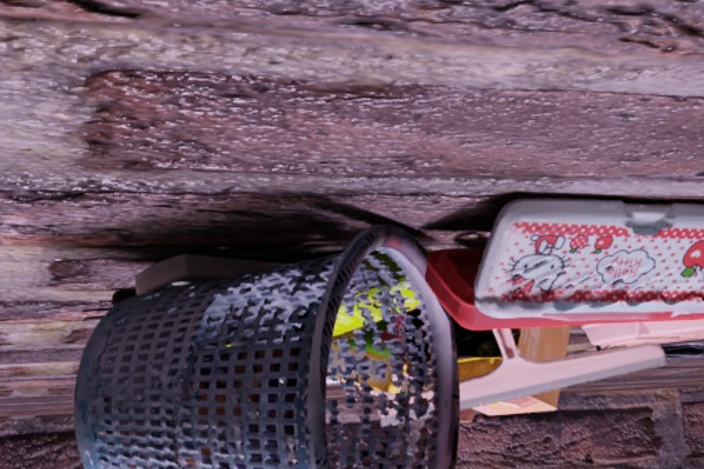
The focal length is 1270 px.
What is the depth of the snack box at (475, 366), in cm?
115.3
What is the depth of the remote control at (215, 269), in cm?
90.9
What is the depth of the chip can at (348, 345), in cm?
122.9
